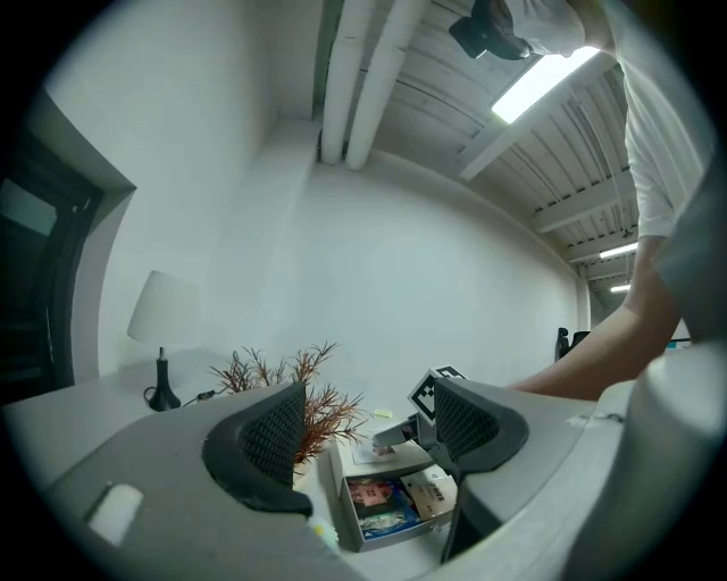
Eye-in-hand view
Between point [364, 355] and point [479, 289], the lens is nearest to point [364, 355].
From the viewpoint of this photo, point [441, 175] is 1.4 m away.
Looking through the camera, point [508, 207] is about 1.7 m away.
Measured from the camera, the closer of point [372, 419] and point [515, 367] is point [372, 419].
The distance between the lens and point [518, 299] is 1.6 m.
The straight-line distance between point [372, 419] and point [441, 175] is 2.0 m.
